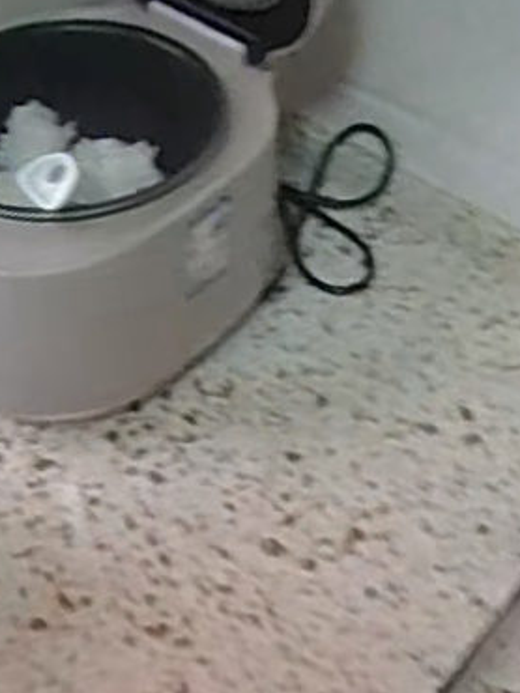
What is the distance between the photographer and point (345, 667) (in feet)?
2.081

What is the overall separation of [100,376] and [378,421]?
0.196 metres

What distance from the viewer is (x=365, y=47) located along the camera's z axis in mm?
830

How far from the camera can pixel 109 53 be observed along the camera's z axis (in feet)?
2.508

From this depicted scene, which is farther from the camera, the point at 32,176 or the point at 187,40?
the point at 187,40

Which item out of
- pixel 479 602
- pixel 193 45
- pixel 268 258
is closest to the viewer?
pixel 479 602

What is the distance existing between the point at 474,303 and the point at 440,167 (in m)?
0.116

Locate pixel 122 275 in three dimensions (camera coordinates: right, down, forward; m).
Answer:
(-0.081, -0.042, 0.638)

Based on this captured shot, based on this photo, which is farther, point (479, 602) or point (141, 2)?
point (141, 2)

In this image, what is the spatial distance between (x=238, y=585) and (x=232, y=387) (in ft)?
0.499

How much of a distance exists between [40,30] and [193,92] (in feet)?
0.384

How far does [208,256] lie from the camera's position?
0.688 metres

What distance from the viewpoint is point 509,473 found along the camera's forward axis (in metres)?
0.718

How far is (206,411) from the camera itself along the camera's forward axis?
74.8cm

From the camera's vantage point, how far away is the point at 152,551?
679mm

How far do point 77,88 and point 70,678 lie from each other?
403mm

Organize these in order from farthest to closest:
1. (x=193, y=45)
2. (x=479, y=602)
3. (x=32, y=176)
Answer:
(x=193, y=45) → (x=479, y=602) → (x=32, y=176)

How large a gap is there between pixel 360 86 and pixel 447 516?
1.189ft

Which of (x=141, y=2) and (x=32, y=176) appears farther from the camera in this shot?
(x=141, y=2)

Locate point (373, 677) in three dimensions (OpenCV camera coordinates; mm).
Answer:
(65, 186, 630)

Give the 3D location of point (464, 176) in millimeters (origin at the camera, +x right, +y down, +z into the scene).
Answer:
(161, -134, 835)

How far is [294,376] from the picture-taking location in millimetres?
770

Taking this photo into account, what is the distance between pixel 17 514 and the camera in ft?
2.283
